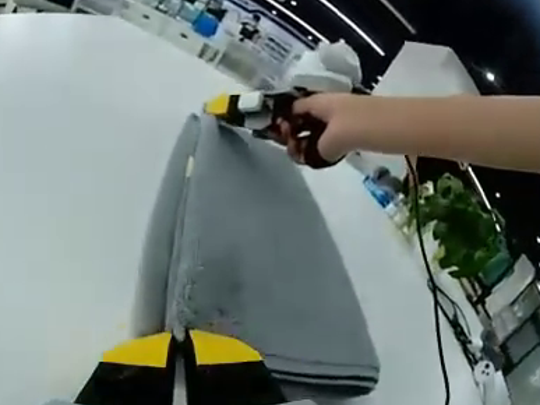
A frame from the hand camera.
how far apart the surface at (91, 298) and the surface at (50, 74) Answer: 273 mm
The surface at (151, 252) and the surface at (91, 298): which of them is farther from the lens? Answer: The surface at (151, 252)
please estimate depth for the surface at (362, 242) Answer: 507 mm
Is the surface at (109, 243) more remote from the camera than the surface at (50, 74)? (Y/N) Answer: N
How much distance separates the camera from the surface at (236, 49)? Answer: 2550 mm
What's the camera depth reading for the surface at (112, 320)? Answer: 118 mm
How far is the surface at (151, 252) from the surface at (112, 320)? Answer: 56 mm
